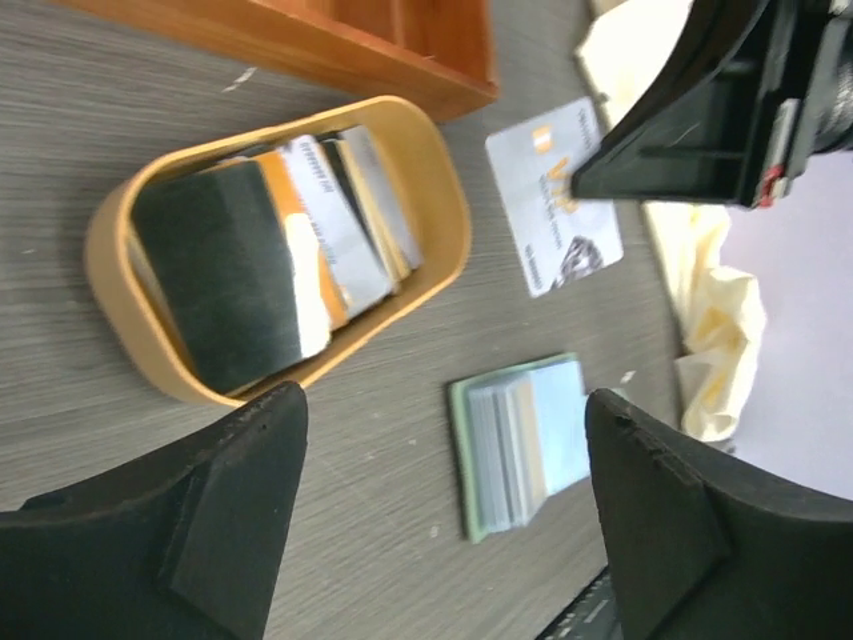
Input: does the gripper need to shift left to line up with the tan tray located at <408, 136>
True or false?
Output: true
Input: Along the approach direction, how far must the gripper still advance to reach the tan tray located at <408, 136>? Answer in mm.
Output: approx. 201 millimetres
